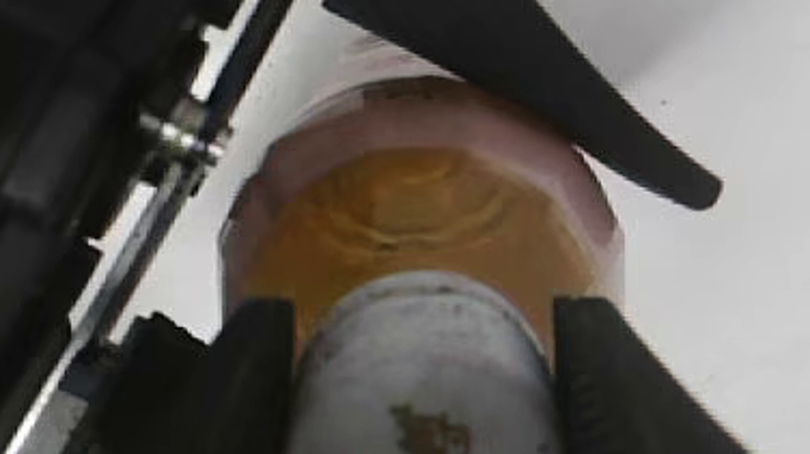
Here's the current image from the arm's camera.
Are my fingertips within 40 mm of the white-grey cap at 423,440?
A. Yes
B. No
A
